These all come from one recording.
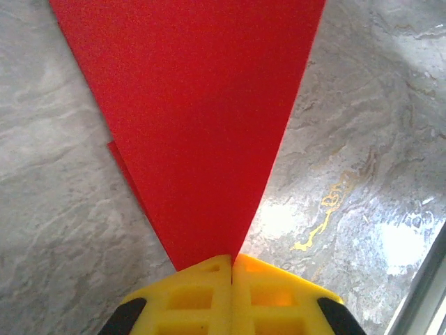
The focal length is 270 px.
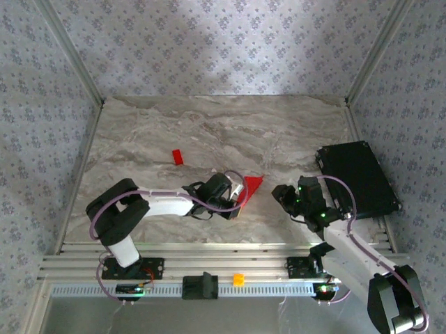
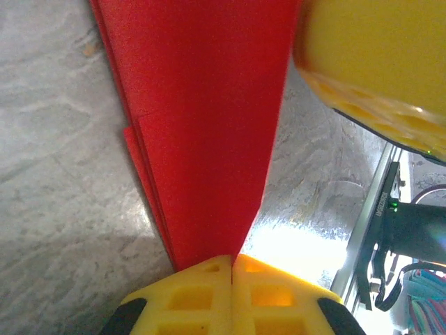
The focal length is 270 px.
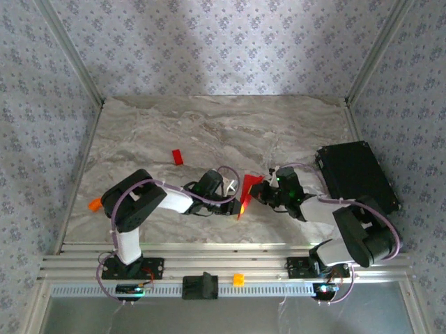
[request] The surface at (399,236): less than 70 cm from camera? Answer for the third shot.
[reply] yep
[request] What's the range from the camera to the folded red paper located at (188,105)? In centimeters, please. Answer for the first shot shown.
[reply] 10.5
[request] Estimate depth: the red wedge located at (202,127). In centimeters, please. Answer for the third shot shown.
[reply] 8.5
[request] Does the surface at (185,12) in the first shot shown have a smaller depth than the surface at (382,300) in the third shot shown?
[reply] yep
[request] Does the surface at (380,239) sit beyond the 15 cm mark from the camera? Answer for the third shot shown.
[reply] yep
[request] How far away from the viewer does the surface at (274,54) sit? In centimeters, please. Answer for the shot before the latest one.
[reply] 9.7
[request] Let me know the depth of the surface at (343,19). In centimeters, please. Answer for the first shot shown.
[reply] 15.3
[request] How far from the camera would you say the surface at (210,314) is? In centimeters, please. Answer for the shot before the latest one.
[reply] 5.8
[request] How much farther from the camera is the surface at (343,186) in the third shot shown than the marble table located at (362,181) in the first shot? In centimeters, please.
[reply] 6.1
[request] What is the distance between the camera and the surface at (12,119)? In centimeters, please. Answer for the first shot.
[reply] 8.2
